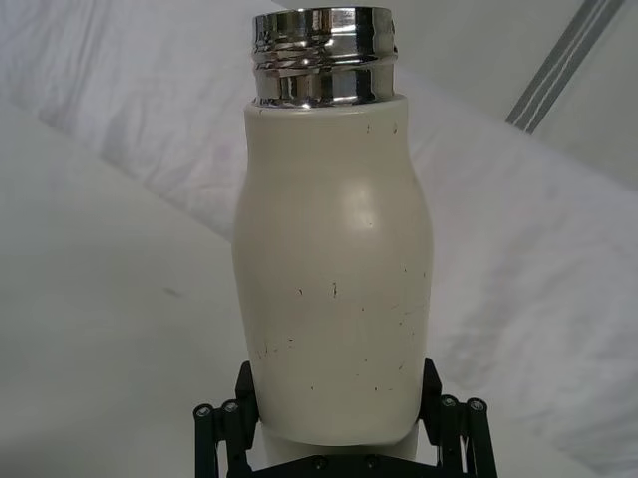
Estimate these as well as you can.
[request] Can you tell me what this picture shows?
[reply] A black gripper is around a cream-coloured bottle with a shiny metal neck, seen against pale fabric.
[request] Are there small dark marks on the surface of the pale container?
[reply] Yes, several small ones.
[request] Depth comparison between the surface at 295,17 and the surface at 540,412: which is farther?
[reply] The surface at 540,412.
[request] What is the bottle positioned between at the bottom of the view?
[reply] The bottle is between the two black jaws of the gripper.
[request] I want to know how far the surface at 554,99 is from the camera.
[reply] 0.636 m.
[request] What is the depth value of the thermos at pixel 334,289?
[reply] 0.117 m.
[request] In terms of depth, which comes first from the camera: the surface at 357,333 or the surface at 25,253?
[reply] The surface at 357,333.
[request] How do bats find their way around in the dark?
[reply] Many bats use echolocation, making high-pitched sounds and listening for the echoes.
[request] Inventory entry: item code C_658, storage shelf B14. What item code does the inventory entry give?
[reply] C_658
